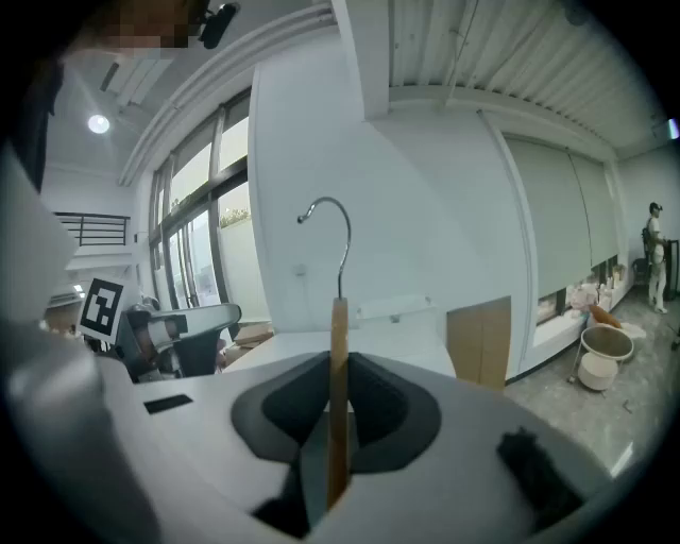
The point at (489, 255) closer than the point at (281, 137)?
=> yes
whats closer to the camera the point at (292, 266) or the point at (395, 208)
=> the point at (395, 208)
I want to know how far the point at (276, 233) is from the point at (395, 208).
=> approximately 0.97 m
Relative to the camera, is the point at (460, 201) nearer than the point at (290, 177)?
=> yes
